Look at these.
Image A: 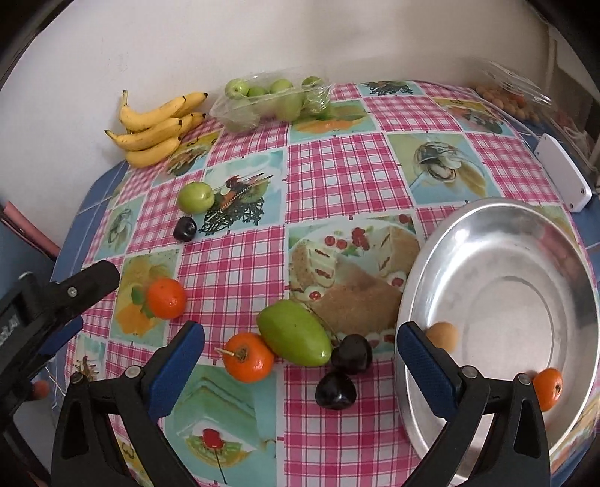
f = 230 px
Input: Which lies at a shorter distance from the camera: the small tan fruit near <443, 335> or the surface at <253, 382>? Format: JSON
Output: {"estimate": "small tan fruit near <443, 335>"}
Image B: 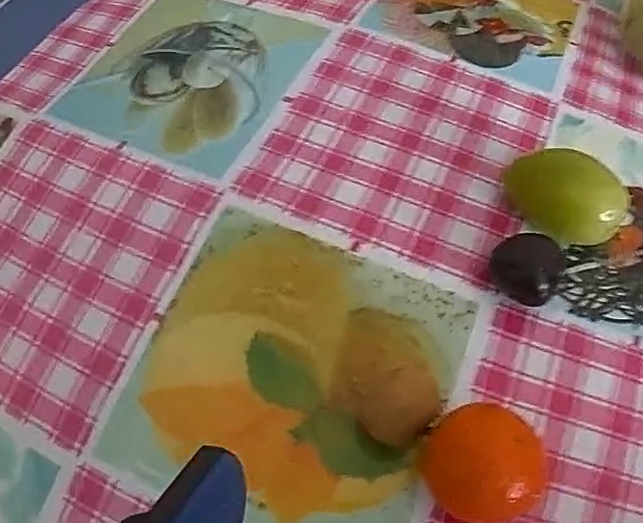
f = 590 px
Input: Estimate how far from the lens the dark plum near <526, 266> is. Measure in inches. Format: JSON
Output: {"estimate_in": 8.5}
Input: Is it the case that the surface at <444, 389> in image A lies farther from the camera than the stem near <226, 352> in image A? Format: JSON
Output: {"estimate": false}
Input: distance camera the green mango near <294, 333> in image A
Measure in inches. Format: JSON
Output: {"estimate_in": 5.5}
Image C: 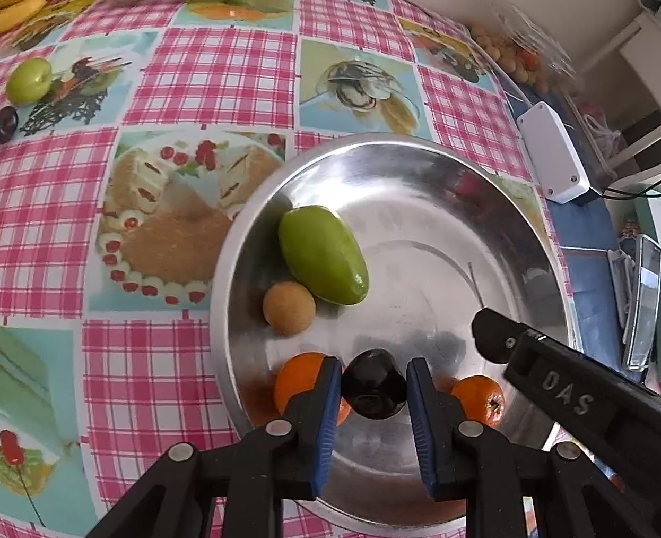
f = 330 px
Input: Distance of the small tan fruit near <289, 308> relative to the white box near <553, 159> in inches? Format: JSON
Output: {"estimate_in": 12.4}
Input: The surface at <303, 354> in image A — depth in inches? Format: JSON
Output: {"estimate_in": 5.4}
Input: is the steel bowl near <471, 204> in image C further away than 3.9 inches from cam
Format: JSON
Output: {"estimate": true}
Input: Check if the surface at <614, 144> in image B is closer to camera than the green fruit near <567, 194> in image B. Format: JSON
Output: {"estimate": false}
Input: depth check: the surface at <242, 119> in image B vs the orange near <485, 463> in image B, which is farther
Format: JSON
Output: {"estimate": "surface at <242, 119> in image B"}
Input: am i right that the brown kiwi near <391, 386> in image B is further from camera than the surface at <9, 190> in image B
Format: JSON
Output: {"estimate": false}
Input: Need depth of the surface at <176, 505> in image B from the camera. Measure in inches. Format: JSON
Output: {"estimate_in": 3.6}
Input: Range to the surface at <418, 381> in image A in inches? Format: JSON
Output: {"estimate_in": 3.2}
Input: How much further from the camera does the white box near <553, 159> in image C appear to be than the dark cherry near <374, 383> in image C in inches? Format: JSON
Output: {"estimate_in": 6.3}
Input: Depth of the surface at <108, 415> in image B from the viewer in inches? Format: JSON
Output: {"estimate_in": 8.1}
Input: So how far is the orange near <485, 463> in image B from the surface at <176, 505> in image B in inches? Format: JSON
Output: {"estimate_in": 4.2}
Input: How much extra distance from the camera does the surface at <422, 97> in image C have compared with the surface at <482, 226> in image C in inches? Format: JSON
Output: {"estimate_in": 1.7}
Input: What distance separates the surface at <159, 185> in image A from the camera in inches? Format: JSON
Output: {"estimate_in": 12.6}
